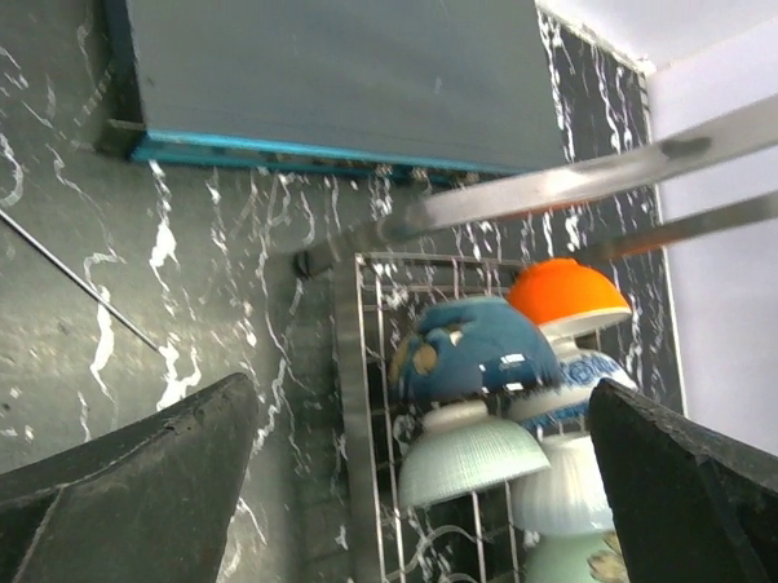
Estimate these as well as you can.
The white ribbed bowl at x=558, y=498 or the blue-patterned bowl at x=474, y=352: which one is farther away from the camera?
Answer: The white ribbed bowl.
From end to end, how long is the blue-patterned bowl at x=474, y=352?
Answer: 10.4 centimetres.
